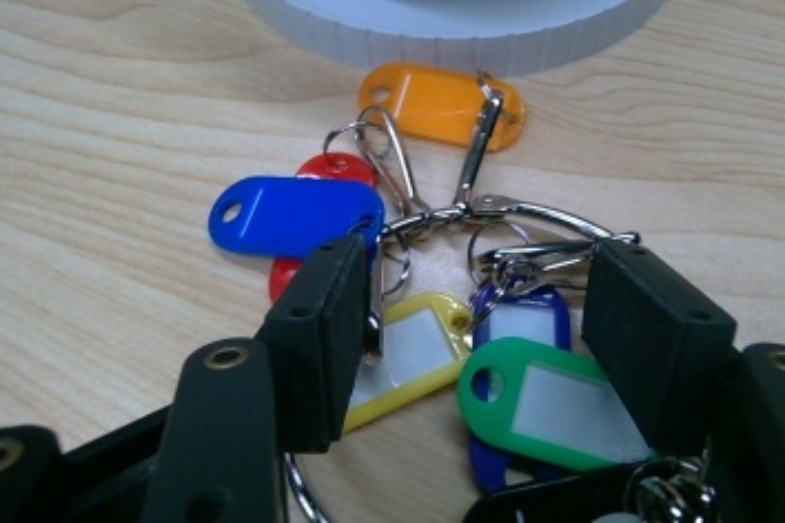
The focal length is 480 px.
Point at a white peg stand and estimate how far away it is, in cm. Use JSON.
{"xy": [506, 32], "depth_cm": 13.4}
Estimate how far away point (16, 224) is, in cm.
12.4
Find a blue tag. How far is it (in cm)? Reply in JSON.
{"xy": [278, 216], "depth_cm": 11.5}
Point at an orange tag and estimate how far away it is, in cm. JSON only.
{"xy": [431, 96], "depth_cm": 13.5}
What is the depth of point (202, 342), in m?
0.110
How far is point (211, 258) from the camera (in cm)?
12.0
